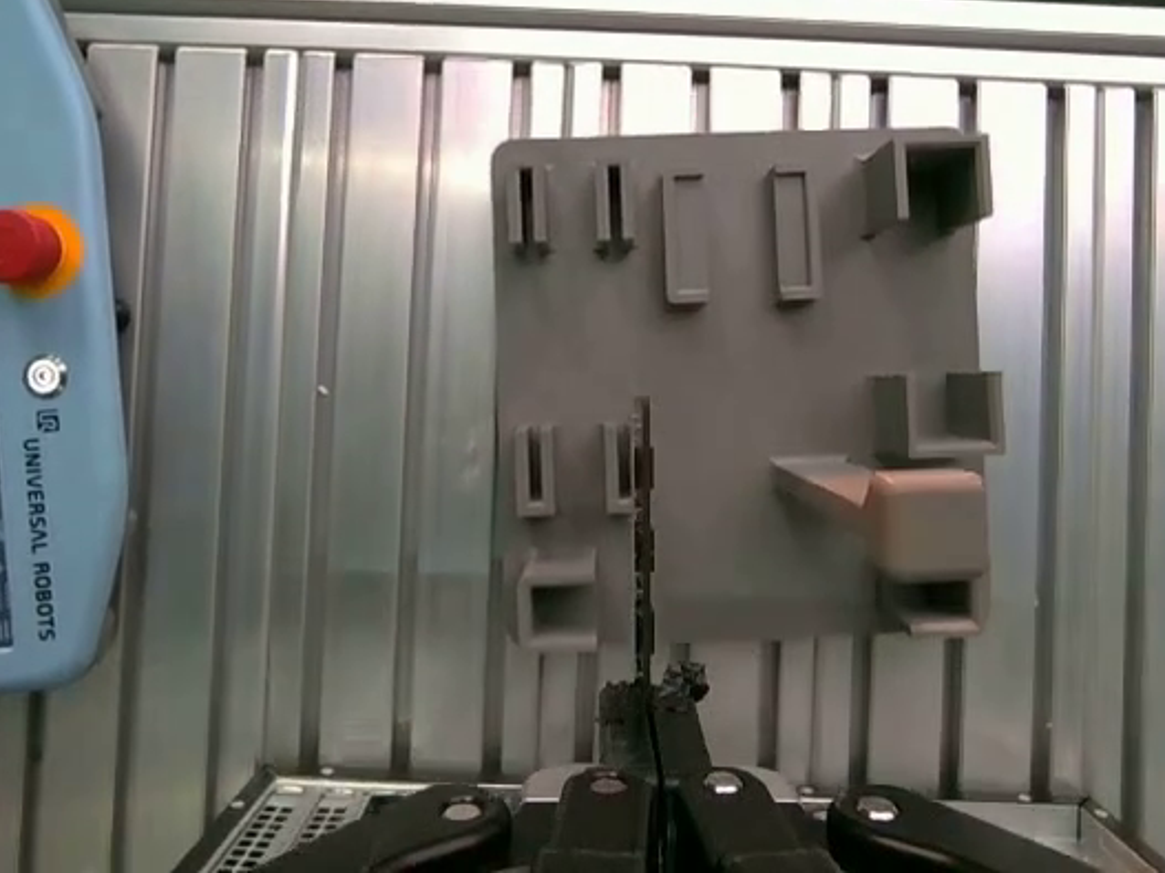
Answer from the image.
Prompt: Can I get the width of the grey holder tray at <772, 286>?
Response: 20.0 centimeters

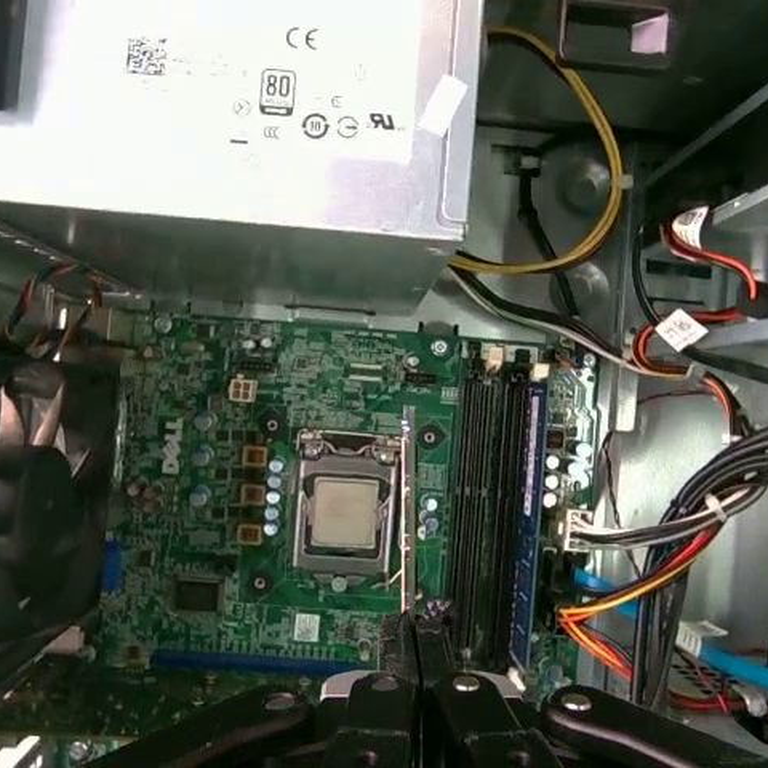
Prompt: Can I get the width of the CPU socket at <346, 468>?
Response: 4.6 centimeters

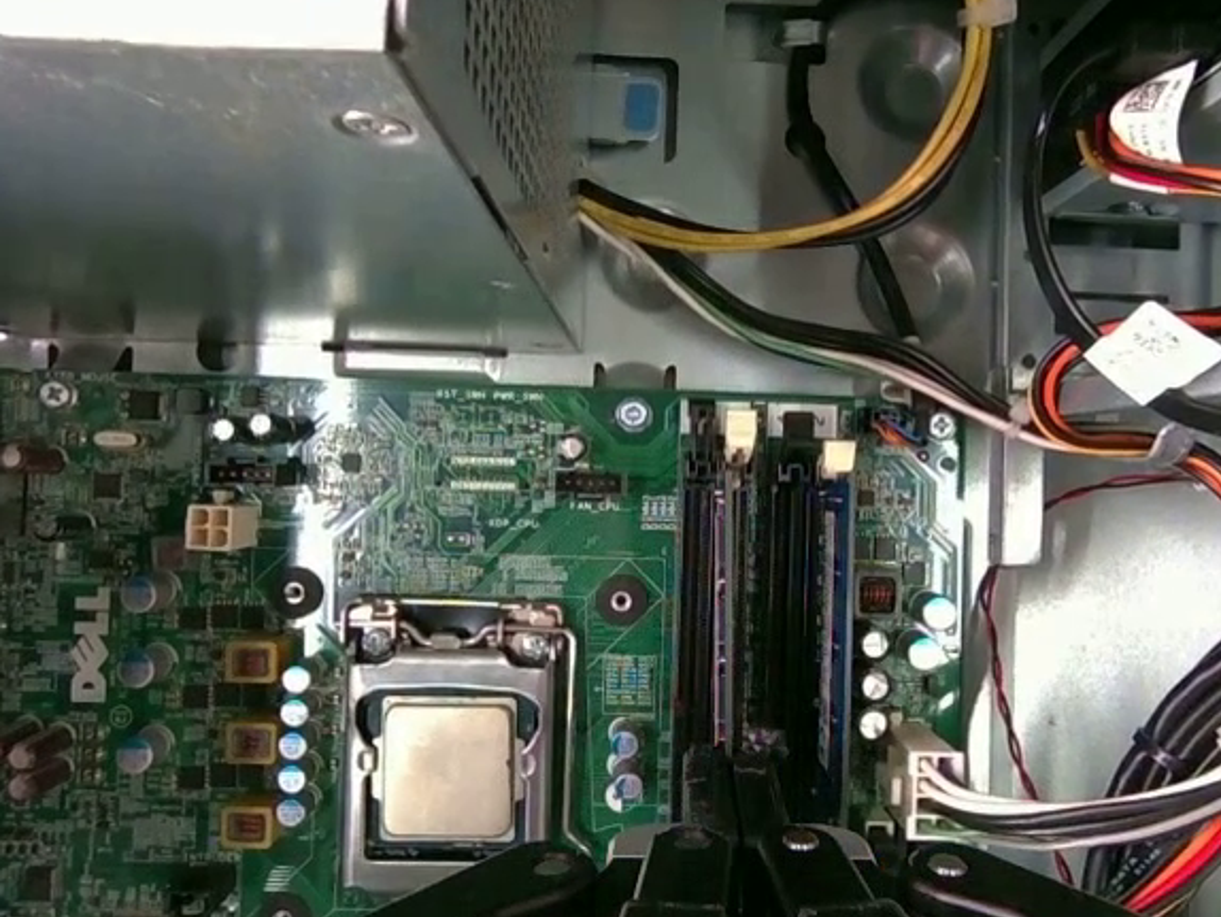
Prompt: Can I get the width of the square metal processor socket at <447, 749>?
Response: 3.0 centimeters

